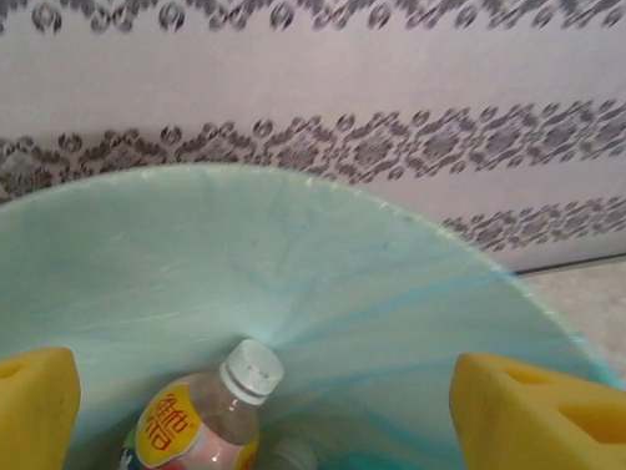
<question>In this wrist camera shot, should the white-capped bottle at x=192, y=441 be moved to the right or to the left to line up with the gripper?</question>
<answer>right</answer>
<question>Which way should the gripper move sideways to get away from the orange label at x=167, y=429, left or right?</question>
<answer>right</answer>
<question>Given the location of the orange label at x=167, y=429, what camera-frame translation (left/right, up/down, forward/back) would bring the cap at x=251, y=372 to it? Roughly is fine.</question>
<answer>left by 43 mm / down by 29 mm / back by 2 mm</answer>
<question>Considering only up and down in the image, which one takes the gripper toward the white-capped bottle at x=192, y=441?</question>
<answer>down</answer>
